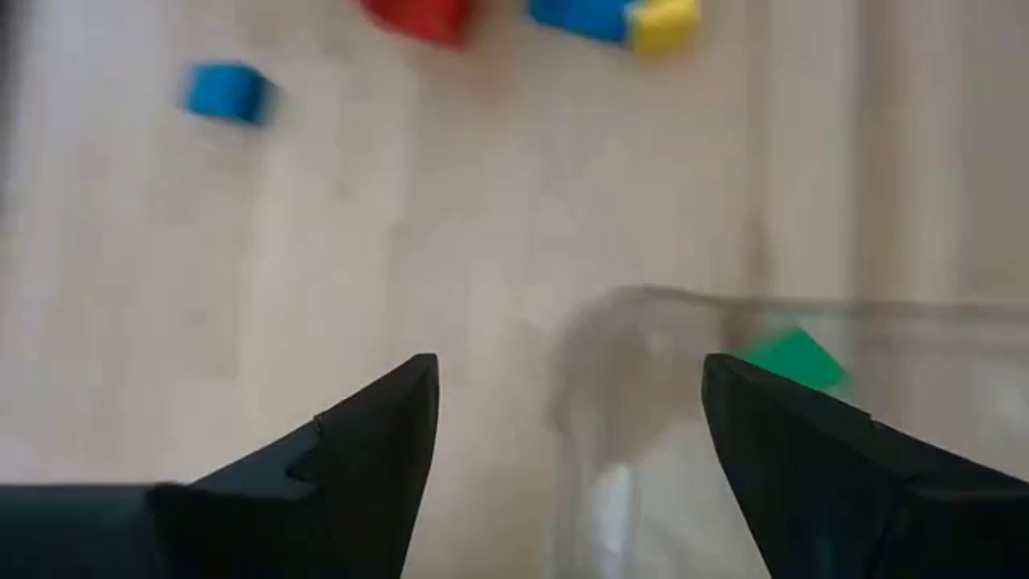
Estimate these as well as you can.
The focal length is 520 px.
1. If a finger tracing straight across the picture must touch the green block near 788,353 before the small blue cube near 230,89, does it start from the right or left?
right
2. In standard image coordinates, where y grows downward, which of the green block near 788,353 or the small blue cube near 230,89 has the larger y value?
the green block
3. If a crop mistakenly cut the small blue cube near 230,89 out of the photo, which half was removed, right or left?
left
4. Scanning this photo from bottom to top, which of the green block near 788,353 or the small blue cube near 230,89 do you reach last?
the small blue cube
